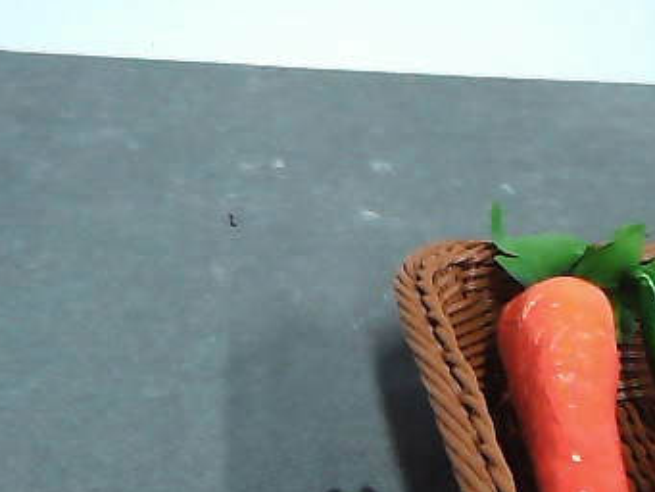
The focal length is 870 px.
### Taking depth into account, what's the distance between the surface at (x=427, y=110) and the surface at (x=242, y=318)?
about 33.2 centimetres

### Who is nearer to the camera, the surface at (x=427, y=110) or the surface at (x=546, y=208)?
the surface at (x=546, y=208)

### Compute the depth of the surface at (x=60, y=12) in camera coordinates.
about 71.6 centimetres

### How far back from the lens is the surface at (x=242, y=318)?
about 40.1 centimetres

### Less than 100 centimetres between the lens and the surface at (x=189, y=97)?
yep

